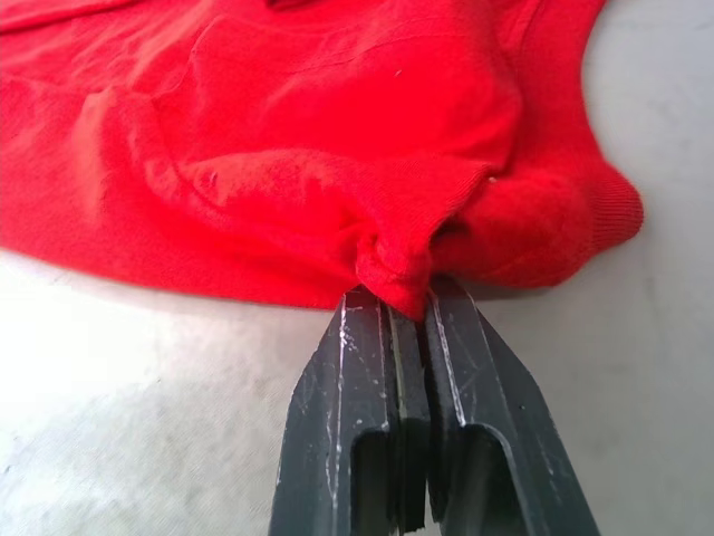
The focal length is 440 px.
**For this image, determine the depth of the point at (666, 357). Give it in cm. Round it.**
9cm.

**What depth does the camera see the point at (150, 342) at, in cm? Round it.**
The point at (150, 342) sits about 11cm away.

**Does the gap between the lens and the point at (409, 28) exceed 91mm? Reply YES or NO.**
YES.

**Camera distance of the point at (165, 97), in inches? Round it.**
Looks like 6in.

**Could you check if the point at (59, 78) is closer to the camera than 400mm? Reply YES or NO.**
YES.

